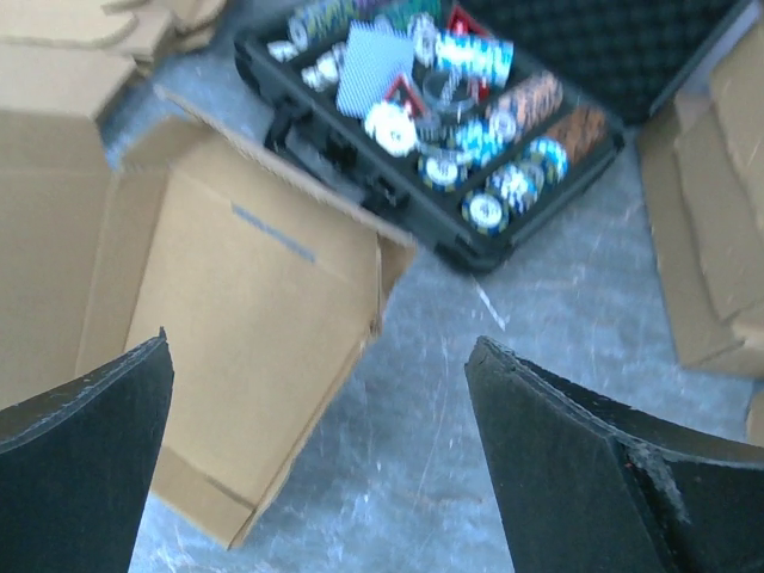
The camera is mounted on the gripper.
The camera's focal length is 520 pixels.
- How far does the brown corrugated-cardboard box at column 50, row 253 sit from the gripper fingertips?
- 16.7 cm
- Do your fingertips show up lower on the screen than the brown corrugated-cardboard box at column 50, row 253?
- yes
